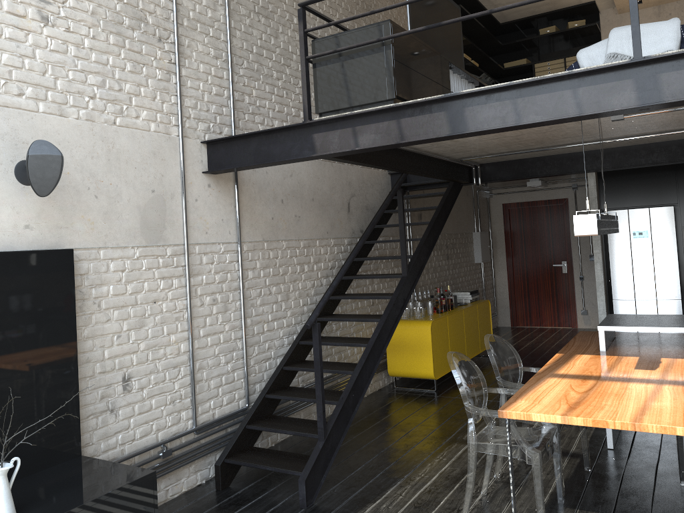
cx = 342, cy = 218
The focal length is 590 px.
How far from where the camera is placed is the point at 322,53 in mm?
3964

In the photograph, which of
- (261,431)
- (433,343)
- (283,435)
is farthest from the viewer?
(433,343)

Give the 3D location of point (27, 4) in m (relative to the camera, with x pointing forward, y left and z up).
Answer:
(3.37, 1.80, 1.22)

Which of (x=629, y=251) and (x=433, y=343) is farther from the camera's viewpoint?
(x=629, y=251)

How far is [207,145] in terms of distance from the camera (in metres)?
4.53

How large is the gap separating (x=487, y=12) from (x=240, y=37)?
7.73ft

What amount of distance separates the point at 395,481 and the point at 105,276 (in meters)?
2.38

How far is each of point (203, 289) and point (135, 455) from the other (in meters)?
1.21

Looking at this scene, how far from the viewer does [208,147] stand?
4530 millimetres

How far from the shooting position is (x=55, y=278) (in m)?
3.29

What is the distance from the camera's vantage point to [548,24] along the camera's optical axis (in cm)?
1030

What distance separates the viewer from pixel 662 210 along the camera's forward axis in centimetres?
680

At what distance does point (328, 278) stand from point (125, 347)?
249cm

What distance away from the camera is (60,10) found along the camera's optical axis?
3.56 m

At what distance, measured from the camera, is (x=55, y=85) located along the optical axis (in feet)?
11.4

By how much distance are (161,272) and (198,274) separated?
36 cm

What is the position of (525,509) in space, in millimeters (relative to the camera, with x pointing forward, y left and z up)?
(3565, -1106, -1756)

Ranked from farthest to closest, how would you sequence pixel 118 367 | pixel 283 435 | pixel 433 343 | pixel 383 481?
pixel 433 343, pixel 283 435, pixel 383 481, pixel 118 367

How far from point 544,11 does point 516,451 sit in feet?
27.3

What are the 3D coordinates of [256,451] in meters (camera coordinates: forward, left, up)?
(4.27, 0.62, -1.68)

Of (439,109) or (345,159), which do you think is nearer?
(439,109)

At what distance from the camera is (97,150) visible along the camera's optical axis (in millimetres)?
3690

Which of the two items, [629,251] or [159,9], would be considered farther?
[629,251]
